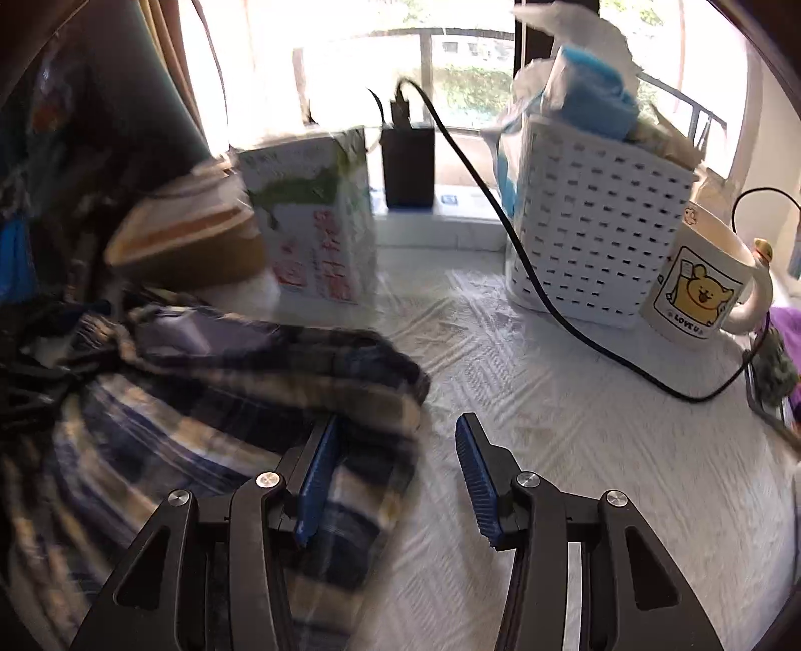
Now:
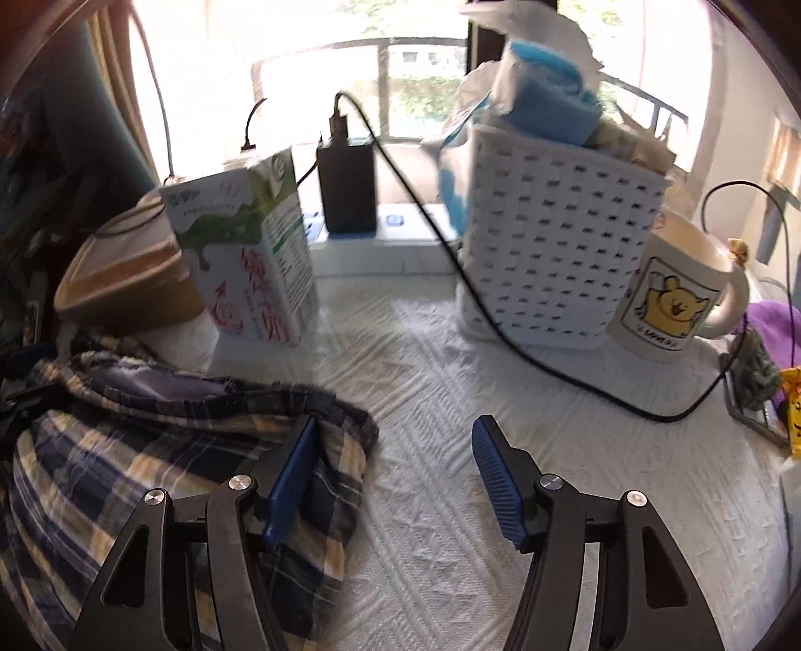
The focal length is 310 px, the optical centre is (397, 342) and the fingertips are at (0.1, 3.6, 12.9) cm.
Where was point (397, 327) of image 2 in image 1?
[451, 293]
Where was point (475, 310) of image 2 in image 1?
[525, 282]
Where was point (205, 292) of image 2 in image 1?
[270, 250]
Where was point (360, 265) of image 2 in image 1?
[417, 237]
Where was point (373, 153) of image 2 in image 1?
[434, 137]
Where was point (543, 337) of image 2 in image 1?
[584, 312]
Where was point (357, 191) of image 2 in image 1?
[418, 170]
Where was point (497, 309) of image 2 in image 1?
[544, 281]
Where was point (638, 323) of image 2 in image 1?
[669, 307]
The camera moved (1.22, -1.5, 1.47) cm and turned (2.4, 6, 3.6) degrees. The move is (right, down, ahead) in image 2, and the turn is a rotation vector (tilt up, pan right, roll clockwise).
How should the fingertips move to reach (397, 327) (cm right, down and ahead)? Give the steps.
Match in image 1: (451, 293)
Lens distortion: small
Corrected for the turn = (451, 293) rotated by (-2.4, -6, -3.6) degrees = (415, 305)
Parallax in y = 305 − 327 = -22 px
Pixels from centre = 305 − 342 = -37 px
Depth = (focal length × move down − pixels from centre × move ahead) / parallax = (310 × (-1.5) − (-37) × 1.47) / (-22) = (-465 − (-54.39)) / (-22) = -410.61 / (-22) = 18.7 cm
Right of the camera = (x − centre x) × depth / focal length = (397 − 397) × 18.7 / 310 = 0.0 cm
Down from the camera = (y − centre y) × depth / focal length = (327 − 342) × 18.7 / 310 = -0.9 cm
Offset = (right, down, depth) − fingertips = (0.0, -0.9, 18.7) − (0.1, 3.6, 12.9) = (-0.1, -4.5, 5.8) cm
Between the fingers? no
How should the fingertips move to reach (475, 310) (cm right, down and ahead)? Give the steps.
Match in image 1: (525, 282)
Lens distortion: too large to triangulate
Depth by eye ≈ 15.1 cm
Right of the camera = (x − centre x) × depth / focal length = (475 − 397) × 15.1 / 310 = 3.8 cm
Down from the camera = (y − centre y) × depth / focal length = (310 − 342) × 15.1 / 310 = -1.6 cm
Offset = (right, down, depth) − fingertips = (3.8, -1.6, 15.1) − (0.1, 3.6, 12.9) = (3.7, -5.2, 2.2) cm
Between the fingers? no
